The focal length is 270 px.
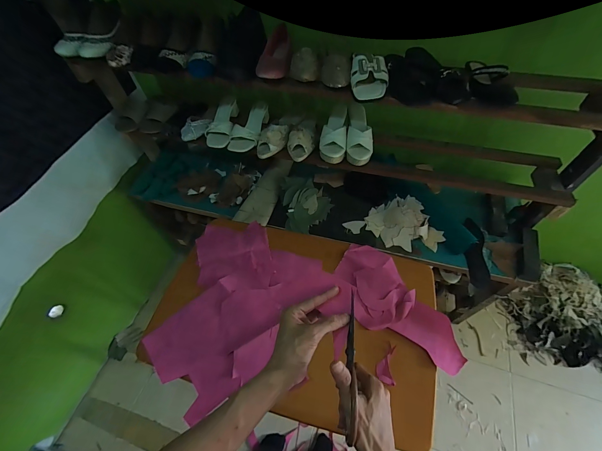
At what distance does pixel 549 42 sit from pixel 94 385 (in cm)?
217.2

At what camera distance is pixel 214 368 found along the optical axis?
0.68 metres

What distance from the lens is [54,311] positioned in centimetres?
105.6

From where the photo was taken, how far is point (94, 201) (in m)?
1.08

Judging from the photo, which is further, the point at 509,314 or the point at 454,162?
the point at 509,314

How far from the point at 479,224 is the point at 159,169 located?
1.33 meters

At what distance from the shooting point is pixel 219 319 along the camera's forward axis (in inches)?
29.10

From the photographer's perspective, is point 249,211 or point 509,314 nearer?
point 249,211

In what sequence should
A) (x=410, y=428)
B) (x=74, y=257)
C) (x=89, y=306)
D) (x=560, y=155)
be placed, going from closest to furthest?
1. (x=410, y=428)
2. (x=560, y=155)
3. (x=74, y=257)
4. (x=89, y=306)

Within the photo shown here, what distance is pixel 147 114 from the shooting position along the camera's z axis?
1028 mm

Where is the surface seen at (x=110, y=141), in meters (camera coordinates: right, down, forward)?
(-0.738, -0.325, 1.063)

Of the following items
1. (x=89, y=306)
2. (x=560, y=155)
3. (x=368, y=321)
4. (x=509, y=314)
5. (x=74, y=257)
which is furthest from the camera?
(x=509, y=314)

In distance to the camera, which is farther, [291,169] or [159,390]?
[159,390]

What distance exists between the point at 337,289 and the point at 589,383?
1.55 metres

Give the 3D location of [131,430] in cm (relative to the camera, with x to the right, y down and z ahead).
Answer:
(-76.4, 92.6, 124.0)

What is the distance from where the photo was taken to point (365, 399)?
0.37 metres

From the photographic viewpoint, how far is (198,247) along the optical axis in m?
0.85

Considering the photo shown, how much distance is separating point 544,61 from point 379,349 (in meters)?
0.93

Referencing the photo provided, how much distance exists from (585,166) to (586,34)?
33.5cm

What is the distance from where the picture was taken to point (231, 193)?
108.9cm

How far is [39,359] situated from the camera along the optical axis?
1038mm

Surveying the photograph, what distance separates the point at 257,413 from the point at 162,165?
115.6 centimetres

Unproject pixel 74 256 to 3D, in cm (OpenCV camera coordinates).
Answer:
(-89.6, 12.4, 108.8)
